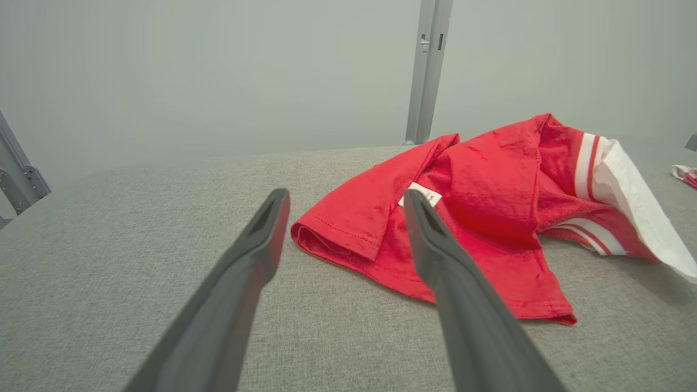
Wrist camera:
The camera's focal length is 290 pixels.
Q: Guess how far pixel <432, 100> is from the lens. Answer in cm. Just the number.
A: 73.9
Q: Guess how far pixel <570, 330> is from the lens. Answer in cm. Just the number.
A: 20.3
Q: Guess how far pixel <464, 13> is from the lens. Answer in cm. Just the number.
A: 63.6
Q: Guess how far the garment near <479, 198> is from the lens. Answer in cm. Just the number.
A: 25.2
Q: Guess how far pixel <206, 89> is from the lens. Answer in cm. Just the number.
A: 63.1
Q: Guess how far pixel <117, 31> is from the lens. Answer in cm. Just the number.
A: 53.8
